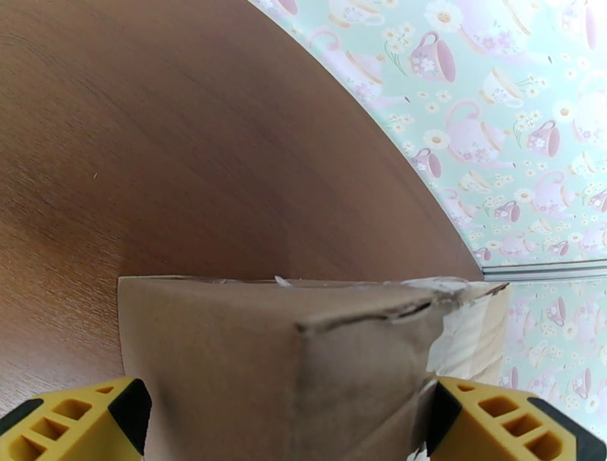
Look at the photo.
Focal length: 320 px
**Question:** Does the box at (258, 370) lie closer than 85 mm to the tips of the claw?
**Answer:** yes

